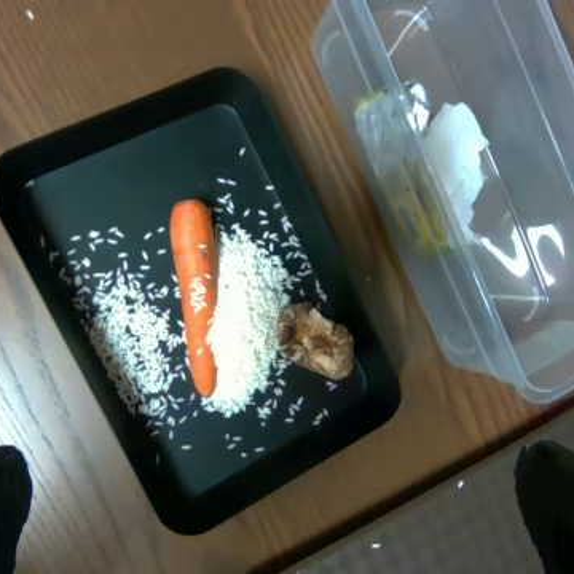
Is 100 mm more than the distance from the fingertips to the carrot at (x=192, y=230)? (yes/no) No.
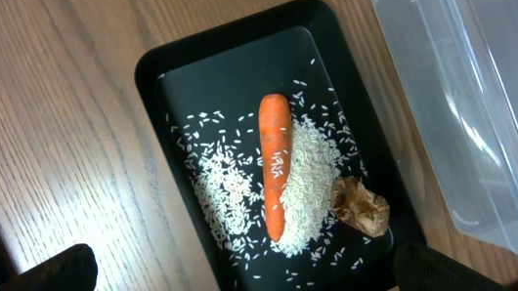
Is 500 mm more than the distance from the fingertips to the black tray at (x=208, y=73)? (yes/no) Yes.
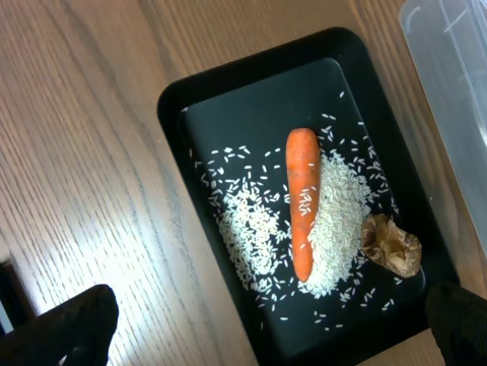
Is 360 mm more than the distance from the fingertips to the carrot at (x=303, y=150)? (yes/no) Yes.
